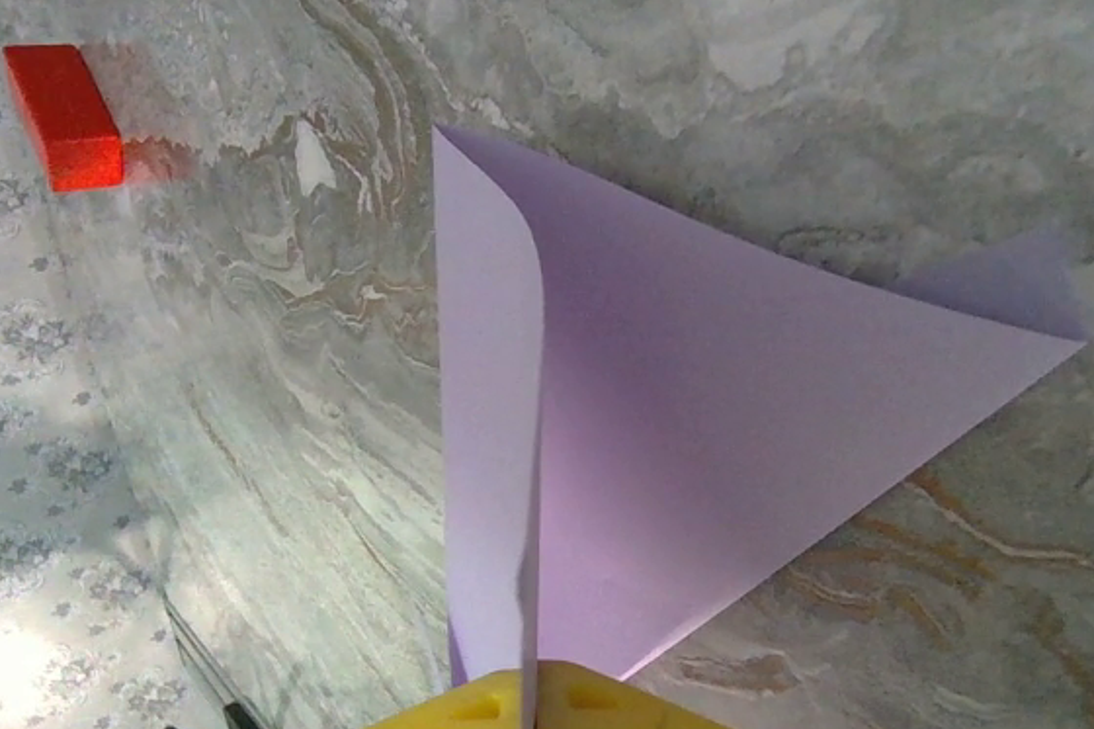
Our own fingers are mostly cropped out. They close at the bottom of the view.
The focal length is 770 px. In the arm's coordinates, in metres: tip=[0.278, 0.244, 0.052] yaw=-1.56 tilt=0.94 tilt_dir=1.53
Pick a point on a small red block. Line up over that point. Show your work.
Small red block: pixel (75, 131)
Where the gripper would land: (732, 592)
Gap right in the picture ~ -0.332 m
Gap up in the picture ~ 0.060 m
Picture right, in the arm's axes = (cos(yaw), sin(yaw)) = (cos(-1.56), sin(-1.56)) = (0.011, -1.000)
Picture up, in the arm's axes = (-sin(yaw), cos(yaw)) = (1.000, 0.011)
Move = gap right * picture right + gap up * picture up = -0.332 * (0.011, -1.000) + 0.060 * (1.000, 0.011) = (0.056, 0.333) m
Goal = tip + move = (0.278, 0.244) + (0.056, 0.333) = (0.334, 0.577) m
Length of the move = sqrt(0.056**2 + 0.333**2) = 0.338 m
Lined up to begin with (within 0.02 m)? 0.338 >= 0.02, so no
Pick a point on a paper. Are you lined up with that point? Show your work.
Paper: pixel (673, 393)
Where the gripper would land: (732, 592)
Gap right in the picture ~ -0.011 m
Gap up in the picture ~ 0.029 m
Picture right, in the arm's axes = (cos(yaw), sin(yaw)) = (cos(-1.56), sin(-1.56)) = (0.011, -1.000)
Picture up, in the arm's axes = (-sin(yaw), cos(yaw)) = (1.000, 0.011)
Move = gap right * picture right + gap up * picture up = -0.011 * (0.011, -1.000) + 0.029 * (1.000, 0.011) = (0.029, 0.011) m
Goal = tip + move = (0.278, 0.244) + (0.029, 0.011) = (0.307, 0.255) m
Length of the move = sqrt(0.029**2 + 0.011**2) = 0.031 m
Lined up (within 0.02 m)? 0.031 >= 0.02, so no
